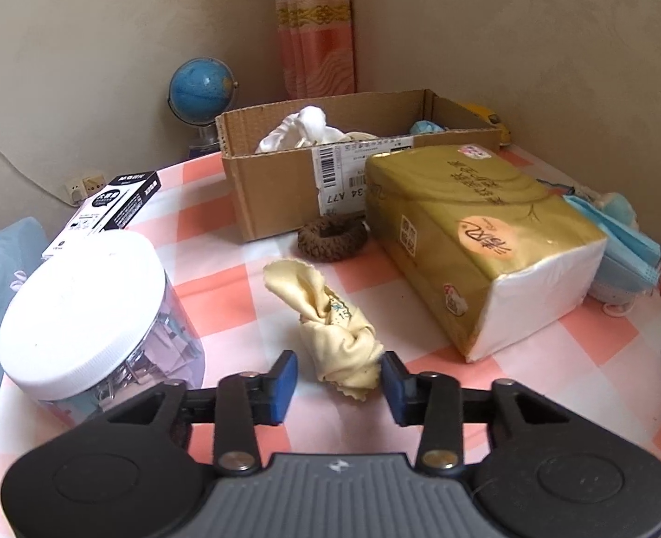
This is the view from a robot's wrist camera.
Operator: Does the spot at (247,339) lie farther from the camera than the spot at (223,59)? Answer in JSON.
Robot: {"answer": false}
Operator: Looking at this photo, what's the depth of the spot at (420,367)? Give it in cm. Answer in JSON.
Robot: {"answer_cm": 16.7}
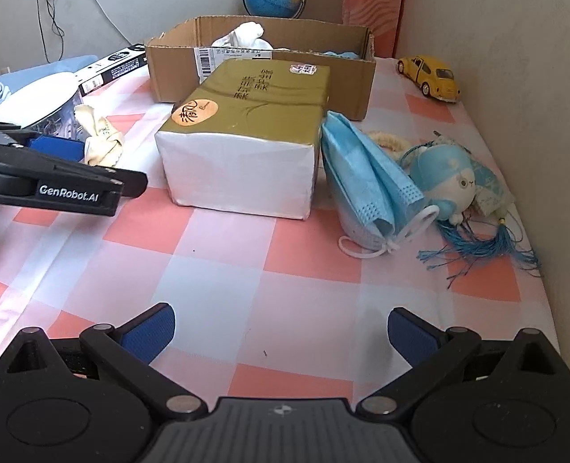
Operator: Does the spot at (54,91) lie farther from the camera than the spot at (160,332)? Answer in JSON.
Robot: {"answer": true}
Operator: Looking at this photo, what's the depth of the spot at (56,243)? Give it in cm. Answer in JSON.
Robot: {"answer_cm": 19.6}
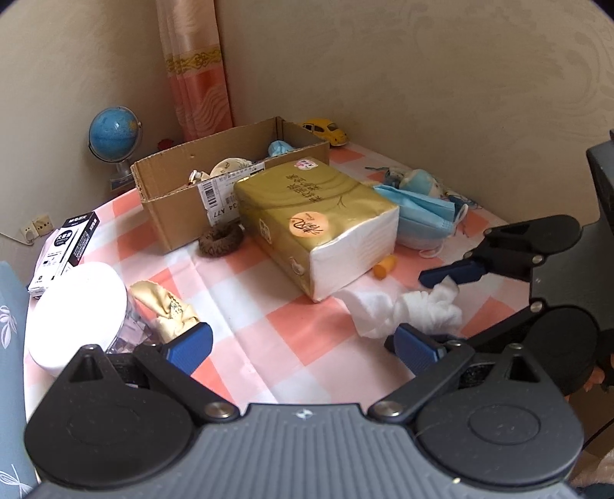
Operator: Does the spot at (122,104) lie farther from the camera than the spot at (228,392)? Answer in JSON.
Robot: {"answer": true}
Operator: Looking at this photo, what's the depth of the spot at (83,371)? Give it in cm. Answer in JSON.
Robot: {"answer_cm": 6.8}
